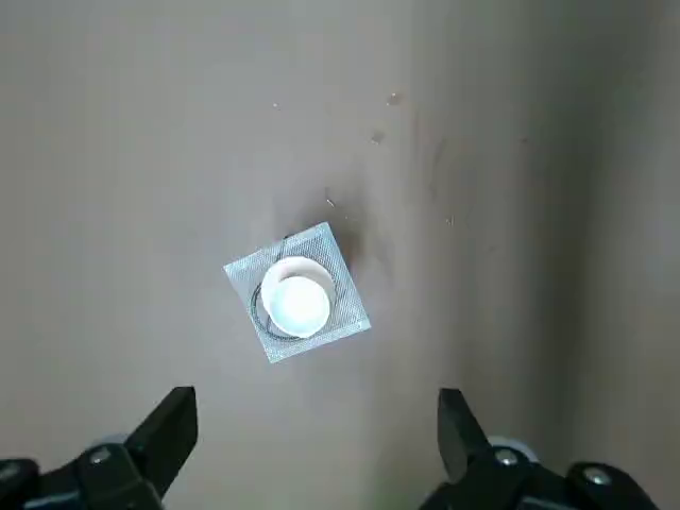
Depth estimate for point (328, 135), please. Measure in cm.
roughly 55.1 cm
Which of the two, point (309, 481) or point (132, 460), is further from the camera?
point (309, 481)
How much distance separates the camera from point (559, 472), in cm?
roughly 63.0 cm
